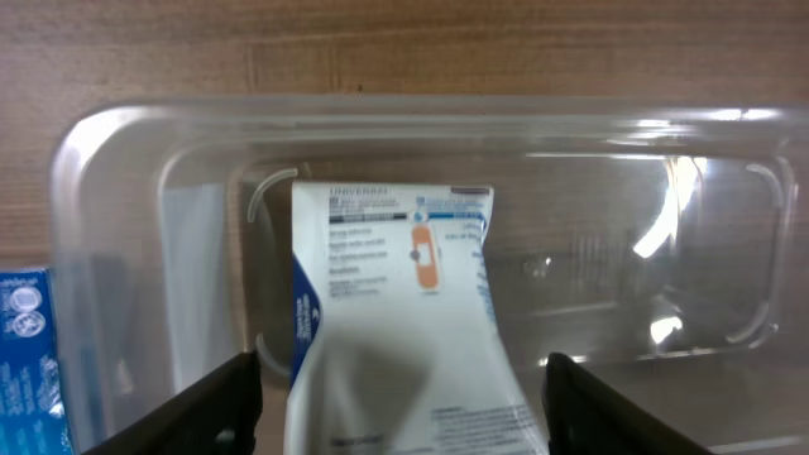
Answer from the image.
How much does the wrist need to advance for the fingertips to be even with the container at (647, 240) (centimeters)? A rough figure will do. Approx. 12cm.
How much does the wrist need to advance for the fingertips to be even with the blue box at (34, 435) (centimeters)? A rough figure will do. Approx. 4cm.
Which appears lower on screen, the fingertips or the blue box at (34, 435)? The blue box at (34, 435).
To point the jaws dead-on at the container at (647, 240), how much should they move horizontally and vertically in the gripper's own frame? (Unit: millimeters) 129mm right, 29mm down.
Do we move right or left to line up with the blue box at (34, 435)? Left.
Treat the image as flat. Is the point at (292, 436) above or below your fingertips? Below.
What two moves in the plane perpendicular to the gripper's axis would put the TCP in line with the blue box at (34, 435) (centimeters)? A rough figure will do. 14cm left, 7cm down.
